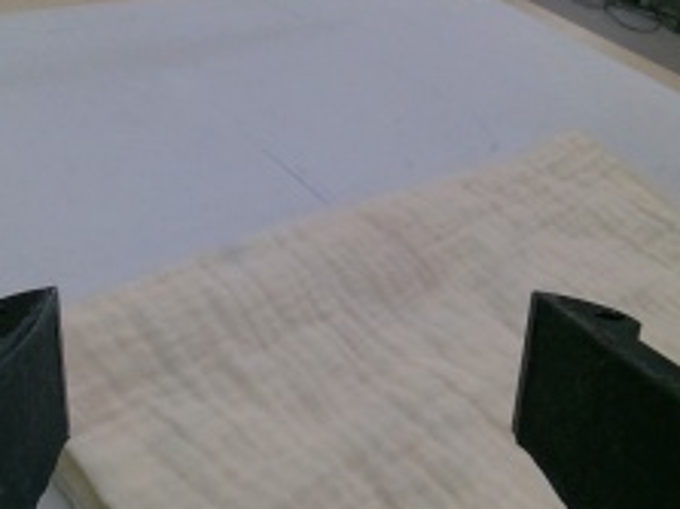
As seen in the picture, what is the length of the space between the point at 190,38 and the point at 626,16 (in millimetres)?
3149

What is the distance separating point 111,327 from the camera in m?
0.18

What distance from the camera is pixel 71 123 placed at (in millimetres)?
267

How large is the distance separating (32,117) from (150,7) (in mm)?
141

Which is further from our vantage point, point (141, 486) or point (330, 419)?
point (330, 419)

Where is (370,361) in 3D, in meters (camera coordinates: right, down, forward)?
(0.009, 0.034, 0.215)

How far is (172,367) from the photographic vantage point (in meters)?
0.18

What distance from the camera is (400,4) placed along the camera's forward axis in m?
0.49

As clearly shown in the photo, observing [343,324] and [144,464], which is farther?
[343,324]

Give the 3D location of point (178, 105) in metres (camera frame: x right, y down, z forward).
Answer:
(-0.075, -0.069, 0.302)

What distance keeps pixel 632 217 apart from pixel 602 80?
0.18m

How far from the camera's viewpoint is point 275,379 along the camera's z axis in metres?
0.20

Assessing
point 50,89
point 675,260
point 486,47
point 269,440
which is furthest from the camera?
point 486,47

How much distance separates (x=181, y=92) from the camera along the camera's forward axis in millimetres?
311

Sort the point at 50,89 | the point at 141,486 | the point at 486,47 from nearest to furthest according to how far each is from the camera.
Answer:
the point at 141,486 → the point at 50,89 → the point at 486,47

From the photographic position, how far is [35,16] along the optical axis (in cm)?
33.2

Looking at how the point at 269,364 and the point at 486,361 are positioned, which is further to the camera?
the point at 486,361

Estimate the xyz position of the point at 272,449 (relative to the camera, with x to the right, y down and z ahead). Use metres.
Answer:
(-0.018, 0.054, 0.178)

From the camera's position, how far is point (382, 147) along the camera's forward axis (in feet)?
1.06

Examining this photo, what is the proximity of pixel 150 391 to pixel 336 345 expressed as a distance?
6.4cm

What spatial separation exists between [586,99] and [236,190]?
0.872ft

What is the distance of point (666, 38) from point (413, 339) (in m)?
3.19

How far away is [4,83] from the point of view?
277 mm
